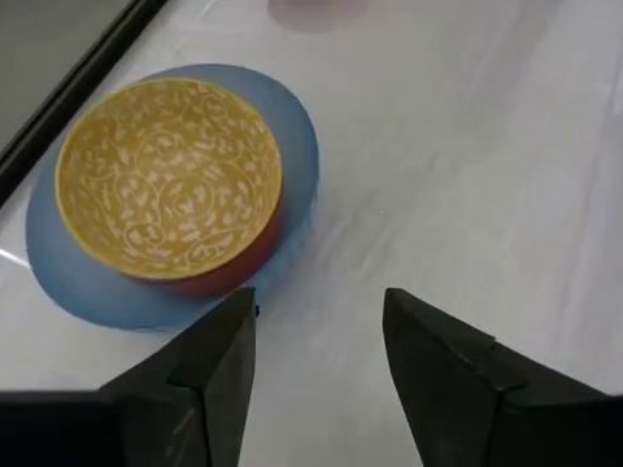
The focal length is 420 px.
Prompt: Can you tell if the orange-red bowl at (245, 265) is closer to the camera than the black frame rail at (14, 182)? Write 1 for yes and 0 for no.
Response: 1

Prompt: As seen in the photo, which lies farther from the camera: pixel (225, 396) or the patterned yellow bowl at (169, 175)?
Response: patterned yellow bowl at (169, 175)

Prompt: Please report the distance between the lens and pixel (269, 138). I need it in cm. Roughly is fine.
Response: 21

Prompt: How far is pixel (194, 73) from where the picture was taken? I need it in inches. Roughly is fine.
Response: 11

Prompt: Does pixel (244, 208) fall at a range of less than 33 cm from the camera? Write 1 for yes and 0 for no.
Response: 1

